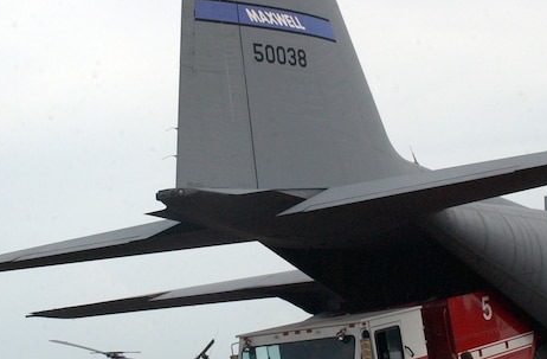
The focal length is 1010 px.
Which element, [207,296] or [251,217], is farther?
[207,296]

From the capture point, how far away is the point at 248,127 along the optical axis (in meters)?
12.4

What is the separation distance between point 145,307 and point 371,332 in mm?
11231

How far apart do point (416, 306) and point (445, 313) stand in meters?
0.43

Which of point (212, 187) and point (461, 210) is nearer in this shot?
point (212, 187)

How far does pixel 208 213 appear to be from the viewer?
38.7ft

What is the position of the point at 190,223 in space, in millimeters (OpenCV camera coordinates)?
(-1033, 542, 12527)

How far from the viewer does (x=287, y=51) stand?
13339 millimetres

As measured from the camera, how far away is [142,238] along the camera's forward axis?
13025mm

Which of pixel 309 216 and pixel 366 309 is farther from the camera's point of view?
pixel 366 309

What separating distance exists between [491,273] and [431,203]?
3411 mm

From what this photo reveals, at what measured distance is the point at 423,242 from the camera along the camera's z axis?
1421 cm

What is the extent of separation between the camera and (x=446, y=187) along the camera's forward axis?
1110 centimetres

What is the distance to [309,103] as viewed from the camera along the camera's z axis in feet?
44.0

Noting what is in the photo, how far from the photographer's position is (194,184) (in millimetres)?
11448

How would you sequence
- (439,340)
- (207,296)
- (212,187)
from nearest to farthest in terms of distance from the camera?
(212,187) < (439,340) < (207,296)

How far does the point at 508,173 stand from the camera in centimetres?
1072

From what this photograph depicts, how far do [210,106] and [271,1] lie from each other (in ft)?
7.06

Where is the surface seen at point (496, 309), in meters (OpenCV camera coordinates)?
(3.32, 1.94, 15.01)

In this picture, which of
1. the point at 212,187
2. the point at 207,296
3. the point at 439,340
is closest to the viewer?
the point at 212,187

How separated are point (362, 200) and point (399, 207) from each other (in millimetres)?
816

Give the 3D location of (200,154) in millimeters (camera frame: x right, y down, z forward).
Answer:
(-840, -287, 11670)

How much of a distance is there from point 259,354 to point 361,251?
2.22 metres
